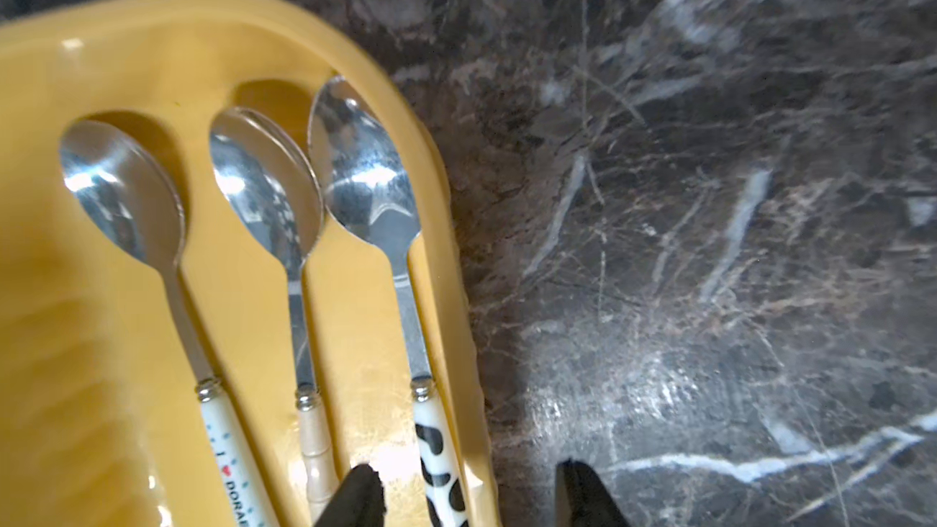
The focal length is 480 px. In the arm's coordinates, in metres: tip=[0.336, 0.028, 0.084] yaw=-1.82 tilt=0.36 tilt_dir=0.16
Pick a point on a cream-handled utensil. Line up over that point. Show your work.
Cream-handled utensil: at (122, 188)
Going straight down, the gripper lands at: (498, 331)
Offset right in the picture ≈ -0.120 m
Offset up in the picture ≈ 0.046 m
Picture right, in the arm's axes = (cos(yaw), sin(yaw)) = (cos(-1.82), sin(-1.82)) = (-0.247, -0.969)
Picture up, in the arm's axes = (-sin(yaw), cos(yaw)) = (0.969, -0.247)
Move = offset right * picture right + offset up * picture up = -0.120 * (-0.247, -0.969) + 0.046 * (0.969, -0.247) = (0.074, 0.105) m
Target = tip + move = (0.336, 0.028) + (0.074, 0.105) = (0.410, 0.133) m
Length of the move = sqrt(0.074^2 + 0.105^2) = 0.128 m
Already lined up (within 0.02 m)? 0.128 >= 0.02, so no
